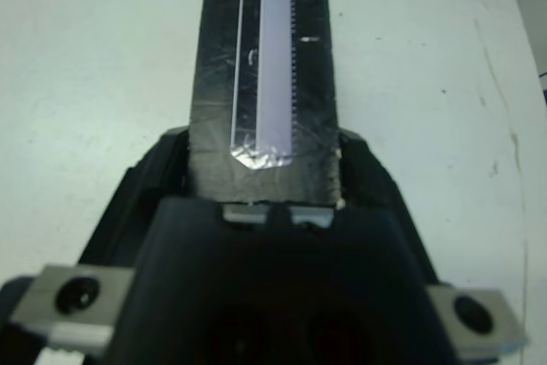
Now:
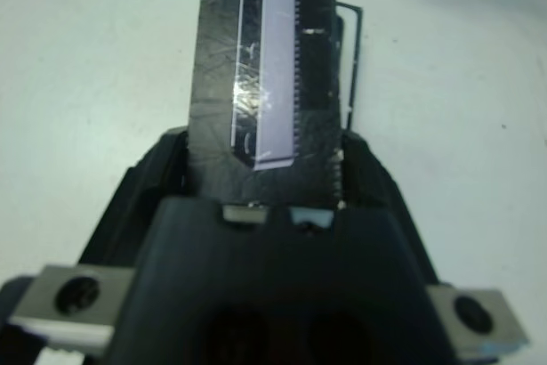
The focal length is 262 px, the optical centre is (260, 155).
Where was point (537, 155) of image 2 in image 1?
[474, 113]
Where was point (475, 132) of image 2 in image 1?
[417, 99]
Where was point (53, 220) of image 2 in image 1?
[15, 252]
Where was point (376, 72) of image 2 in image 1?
hidden
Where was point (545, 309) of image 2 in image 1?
[487, 251]
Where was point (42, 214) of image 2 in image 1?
[1, 249]
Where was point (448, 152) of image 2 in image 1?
[395, 123]
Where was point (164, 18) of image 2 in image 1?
[94, 12]
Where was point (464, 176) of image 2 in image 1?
[410, 143]
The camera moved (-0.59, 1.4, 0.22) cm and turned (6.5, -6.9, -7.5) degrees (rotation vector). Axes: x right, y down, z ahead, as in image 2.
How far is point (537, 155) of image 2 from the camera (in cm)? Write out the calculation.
Match in image 1: (474, 113)
Lens distortion: too large to triangulate
Depth ~ 19.4 cm
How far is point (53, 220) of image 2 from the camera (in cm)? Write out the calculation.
Match in image 1: (15, 252)
Lens distortion: too large to triangulate
Depth ~ 12.7 cm
